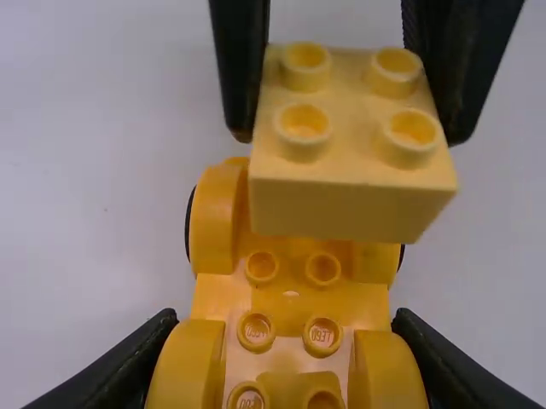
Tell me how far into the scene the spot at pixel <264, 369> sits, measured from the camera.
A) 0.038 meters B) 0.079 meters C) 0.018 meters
B
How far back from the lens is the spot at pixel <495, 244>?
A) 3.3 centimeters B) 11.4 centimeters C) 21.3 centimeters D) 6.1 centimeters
B
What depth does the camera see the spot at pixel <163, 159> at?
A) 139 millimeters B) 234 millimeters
A
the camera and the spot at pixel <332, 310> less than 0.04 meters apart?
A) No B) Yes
A
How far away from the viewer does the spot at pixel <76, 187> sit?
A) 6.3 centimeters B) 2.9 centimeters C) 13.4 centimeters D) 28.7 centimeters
C
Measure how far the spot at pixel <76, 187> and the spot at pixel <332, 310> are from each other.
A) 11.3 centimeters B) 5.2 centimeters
A
